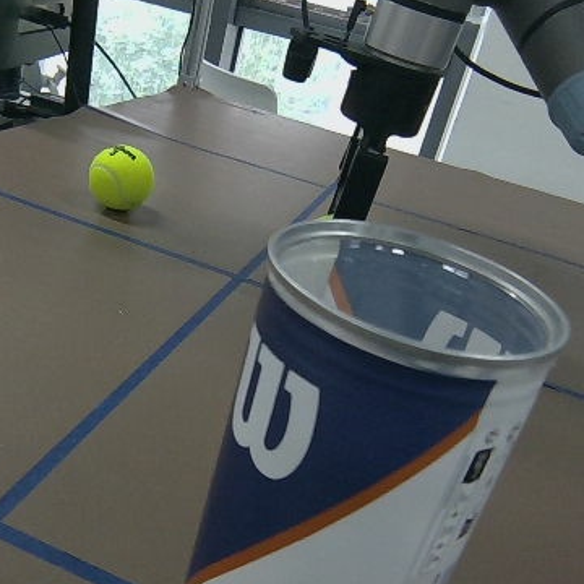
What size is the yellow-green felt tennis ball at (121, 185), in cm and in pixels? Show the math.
True size ≈ 6.4 cm
Edge pixels: (121, 146), (121, 210)
Apparent size = 210 − 146 = 64 px
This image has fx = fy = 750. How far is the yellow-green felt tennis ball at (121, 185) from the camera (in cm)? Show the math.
Distance from the camera = focal length × true size / apparent size = 750 × 6.4 / 64 = 75.0 cm
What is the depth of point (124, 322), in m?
0.586
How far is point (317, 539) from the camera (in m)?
0.186
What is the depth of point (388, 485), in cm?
17.5
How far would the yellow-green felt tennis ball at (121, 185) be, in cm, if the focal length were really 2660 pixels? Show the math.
Distance from the camera = focal length × true size / apparent size = 2660 × 6.4 / 64 = 266.0 cm
